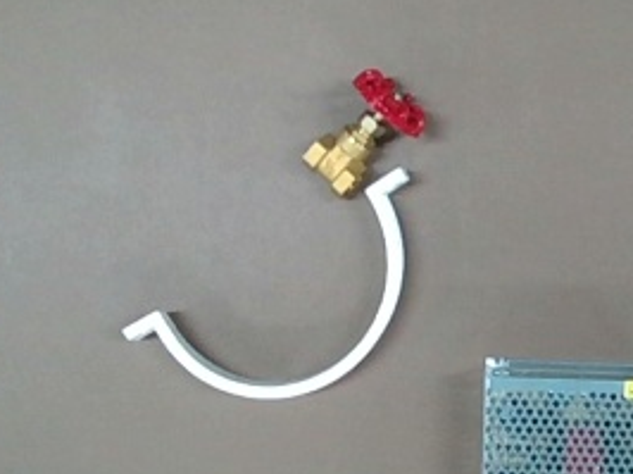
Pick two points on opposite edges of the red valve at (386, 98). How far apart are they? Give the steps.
Real size ≈ 4.9 cm
Edge pixels: (361, 73), (420, 132)
Size in pixels = √((420 - 361)² + (132 - 73)²) = 83 px
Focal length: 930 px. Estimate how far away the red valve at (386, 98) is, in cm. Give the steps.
Distance from the camera = focal length × real size / size in pixels = 930 × 4.9 / 83 = 54.9 cm
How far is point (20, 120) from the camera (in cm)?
59.1
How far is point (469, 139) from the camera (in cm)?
57.8
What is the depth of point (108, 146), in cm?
58.9
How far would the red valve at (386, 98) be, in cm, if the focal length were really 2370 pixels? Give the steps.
Distance from the camera = focal length × real size / size in pixels = 2370 × 4.9 / 83 = 139.9 cm
